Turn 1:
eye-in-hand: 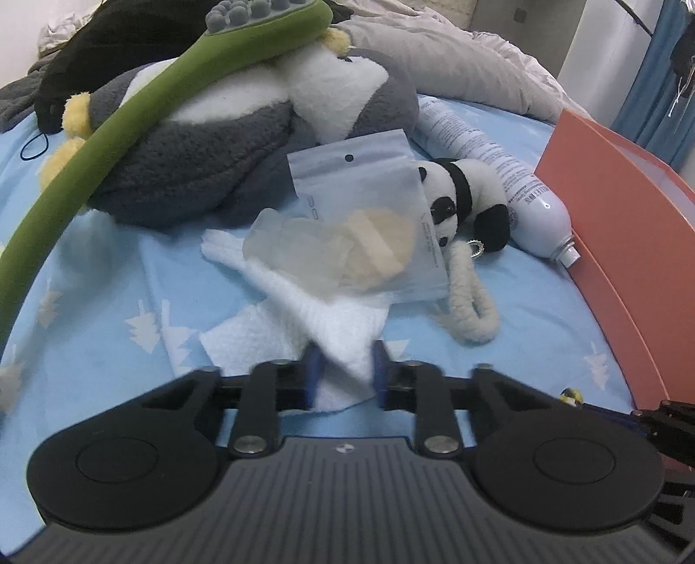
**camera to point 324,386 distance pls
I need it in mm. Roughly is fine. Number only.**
148

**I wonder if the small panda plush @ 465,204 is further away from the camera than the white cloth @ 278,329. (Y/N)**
Y.

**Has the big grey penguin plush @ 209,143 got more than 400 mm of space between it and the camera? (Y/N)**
N.

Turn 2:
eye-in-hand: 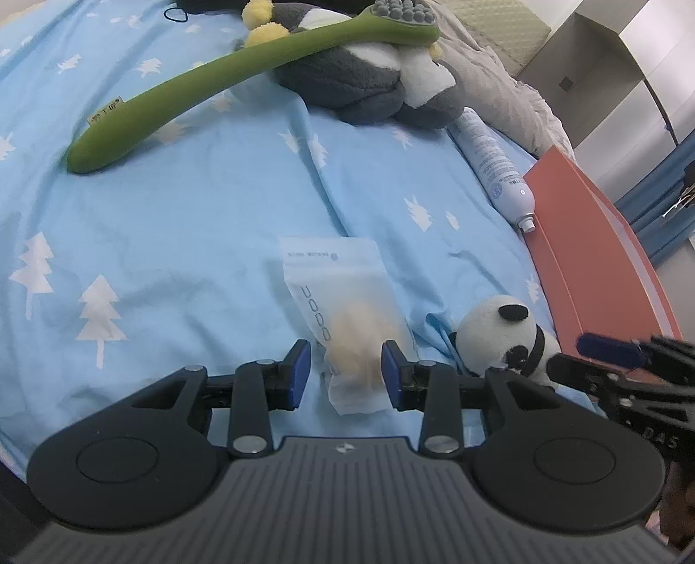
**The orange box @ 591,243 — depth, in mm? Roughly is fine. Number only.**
304

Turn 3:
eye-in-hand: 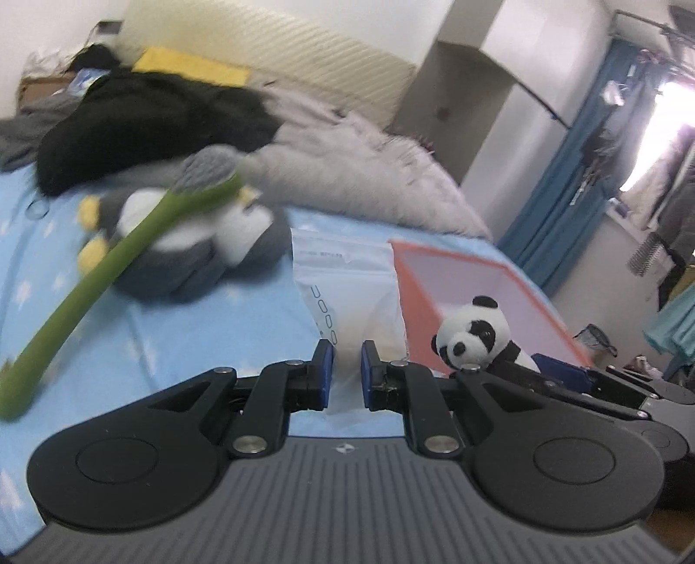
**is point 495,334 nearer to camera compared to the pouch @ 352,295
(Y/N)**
N.

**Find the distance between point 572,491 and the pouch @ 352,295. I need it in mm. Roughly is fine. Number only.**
146

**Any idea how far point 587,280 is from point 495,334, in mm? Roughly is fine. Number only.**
2403

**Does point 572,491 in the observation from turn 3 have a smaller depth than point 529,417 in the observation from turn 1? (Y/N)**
Y.

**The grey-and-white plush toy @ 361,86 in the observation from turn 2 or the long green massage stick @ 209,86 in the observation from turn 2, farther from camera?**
grey-and-white plush toy

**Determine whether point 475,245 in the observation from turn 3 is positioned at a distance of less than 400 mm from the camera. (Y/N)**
N.

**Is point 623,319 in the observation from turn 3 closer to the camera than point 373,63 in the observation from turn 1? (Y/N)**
N.

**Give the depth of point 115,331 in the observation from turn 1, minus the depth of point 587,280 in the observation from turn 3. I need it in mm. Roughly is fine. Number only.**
-1781

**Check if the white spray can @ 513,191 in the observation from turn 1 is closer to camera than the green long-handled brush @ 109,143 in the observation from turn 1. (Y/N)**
N.

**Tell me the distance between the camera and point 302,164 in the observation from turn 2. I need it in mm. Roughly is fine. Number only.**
265

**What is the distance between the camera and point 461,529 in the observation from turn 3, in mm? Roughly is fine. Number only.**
37

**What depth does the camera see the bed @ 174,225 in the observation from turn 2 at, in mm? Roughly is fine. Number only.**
177

